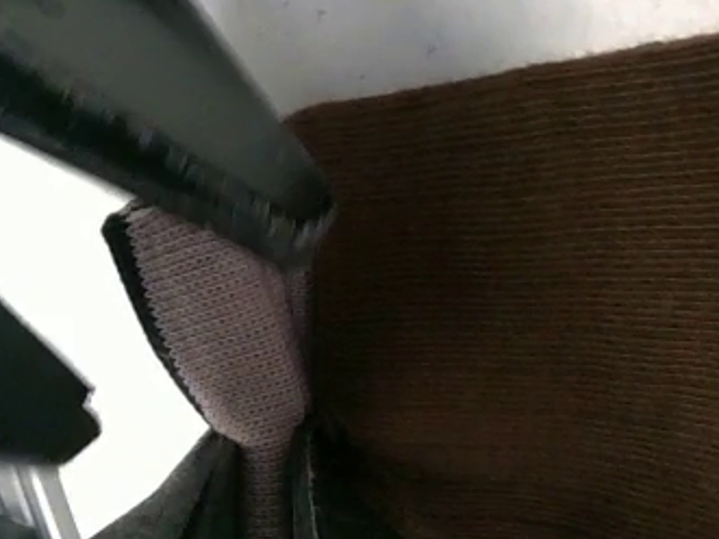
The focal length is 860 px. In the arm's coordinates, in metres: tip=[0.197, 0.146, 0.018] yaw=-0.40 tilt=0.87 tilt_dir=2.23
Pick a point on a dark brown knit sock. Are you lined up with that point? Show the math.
Dark brown knit sock: pixel (646, 296)
Spot straight below the gripper: (303, 424)
Error right in the image ≈ 0.055 m
Error up in the image ≈ 0.044 m
Image right, in the arm's axes = (cos(yaw), sin(yaw)) = (cos(-0.40), sin(-0.40)) = (0.921, -0.389)
Image up, in the arm's axes = (-sin(yaw), cos(yaw)) = (0.389, 0.921)
Move = error right × image right + error up × image up = 0.055 × (0.921, -0.389) + 0.044 × (0.389, 0.921) = (0.068, 0.019) m
New position = tip + move = (0.197, 0.146) + (0.068, 0.019) = (0.265, 0.165) m
Length of the move = √(0.068² + 0.019²) = 0.071 m
Lined up (within 0.02 m)? 0.071 ≥ 0.02, so no
